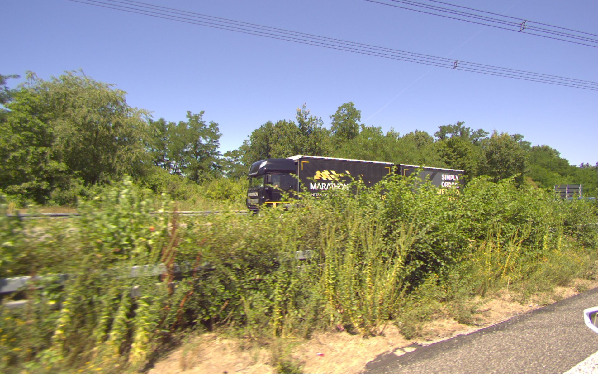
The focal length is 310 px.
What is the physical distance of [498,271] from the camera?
4.81m

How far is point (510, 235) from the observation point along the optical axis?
192 inches

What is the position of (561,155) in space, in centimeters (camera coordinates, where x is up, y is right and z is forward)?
(823, 6721, 7931)

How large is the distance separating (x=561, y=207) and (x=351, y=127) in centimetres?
4556

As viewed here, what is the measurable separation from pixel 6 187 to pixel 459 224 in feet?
92.4

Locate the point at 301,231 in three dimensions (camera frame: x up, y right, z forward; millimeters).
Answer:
(-499, -3, 3752)

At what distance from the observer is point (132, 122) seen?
26062mm

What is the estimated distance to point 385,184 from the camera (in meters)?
5.13

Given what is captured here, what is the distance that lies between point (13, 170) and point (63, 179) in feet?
18.9

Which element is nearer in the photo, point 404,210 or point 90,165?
point 404,210

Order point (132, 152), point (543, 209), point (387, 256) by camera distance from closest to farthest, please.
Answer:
point (387, 256) < point (543, 209) < point (132, 152)

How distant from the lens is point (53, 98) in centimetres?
2510

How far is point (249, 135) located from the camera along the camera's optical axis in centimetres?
6246

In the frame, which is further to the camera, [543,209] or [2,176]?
[2,176]

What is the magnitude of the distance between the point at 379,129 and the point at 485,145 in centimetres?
2693

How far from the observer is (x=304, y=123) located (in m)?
34.9

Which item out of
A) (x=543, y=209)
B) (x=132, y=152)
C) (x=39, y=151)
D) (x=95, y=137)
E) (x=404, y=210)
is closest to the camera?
(x=404, y=210)

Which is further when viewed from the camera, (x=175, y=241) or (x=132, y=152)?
(x=132, y=152)

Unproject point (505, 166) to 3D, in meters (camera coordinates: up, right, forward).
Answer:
(3.53, 33.34, 50.05)

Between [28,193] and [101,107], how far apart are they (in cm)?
895

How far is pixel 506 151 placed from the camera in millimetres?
49505

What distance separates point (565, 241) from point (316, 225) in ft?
20.5

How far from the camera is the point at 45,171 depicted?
74.8 ft
